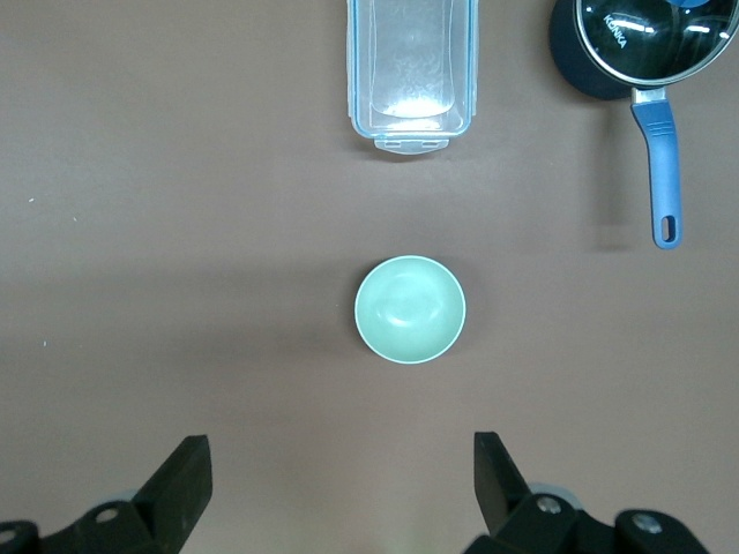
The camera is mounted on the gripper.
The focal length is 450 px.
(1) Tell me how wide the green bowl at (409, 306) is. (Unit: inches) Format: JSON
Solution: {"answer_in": 5.3}
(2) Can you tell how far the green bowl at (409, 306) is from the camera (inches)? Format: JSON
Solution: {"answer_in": 22.7}
